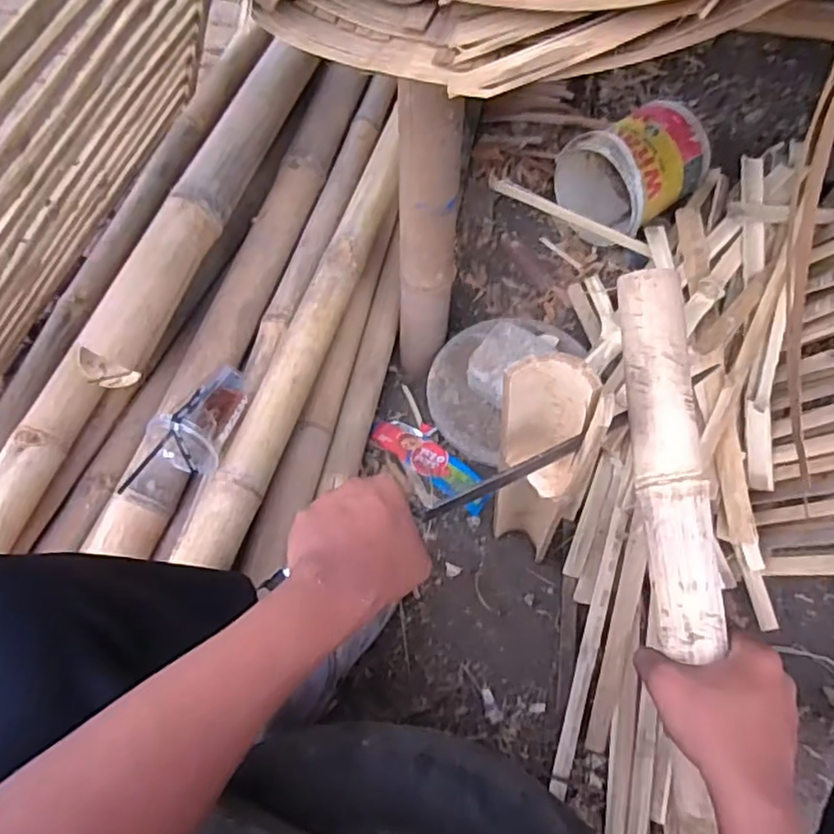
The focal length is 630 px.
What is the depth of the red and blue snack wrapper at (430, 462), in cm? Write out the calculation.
Endpoints: (374, 423), (484, 505)
Actual size ≈ 20.7 cm
Size in the image = √((484 − 374)² + (505 − 423)²) = 137 px
Depth = focal length × actual size ÷ size in the image = 630 × 20.7 ÷ 137 = 95.2 cm
